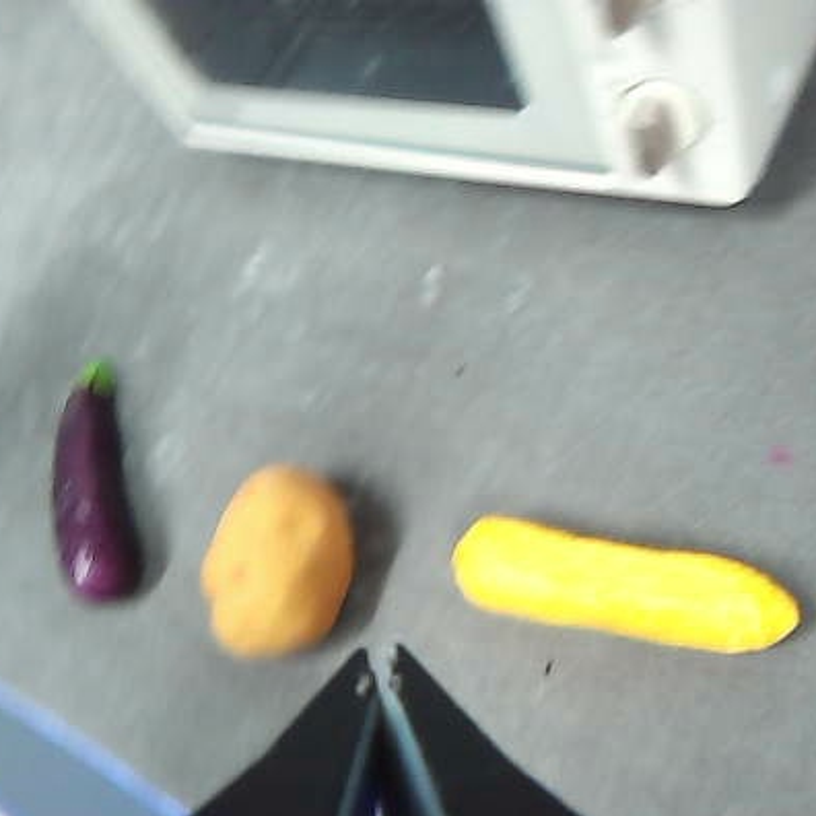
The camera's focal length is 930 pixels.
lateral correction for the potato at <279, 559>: Left.
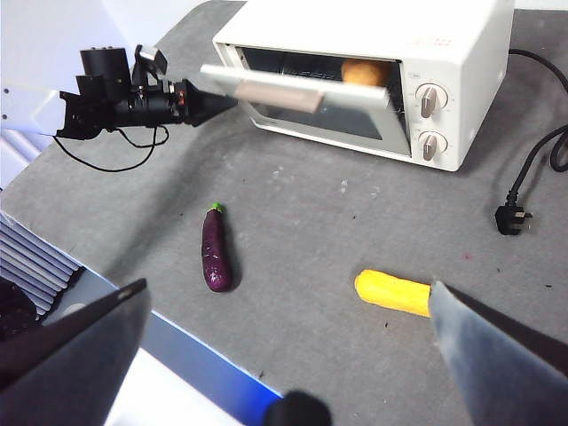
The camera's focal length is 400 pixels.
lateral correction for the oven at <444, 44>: Right.
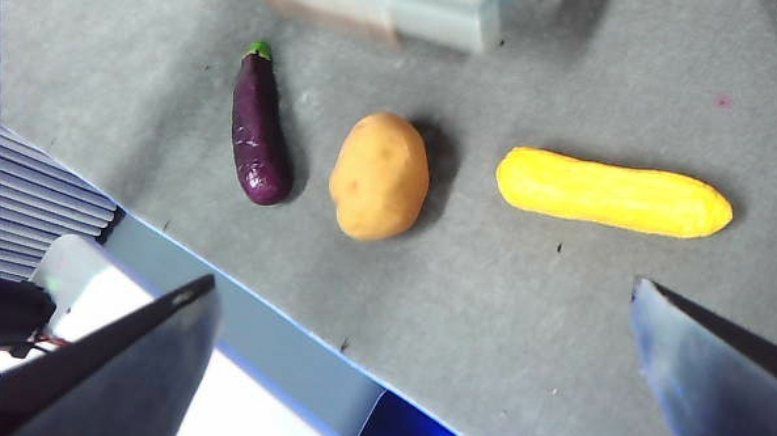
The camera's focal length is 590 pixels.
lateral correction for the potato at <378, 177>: Left.
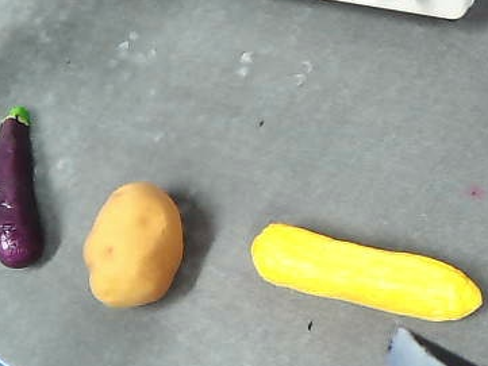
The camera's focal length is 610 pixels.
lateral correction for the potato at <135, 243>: Left.
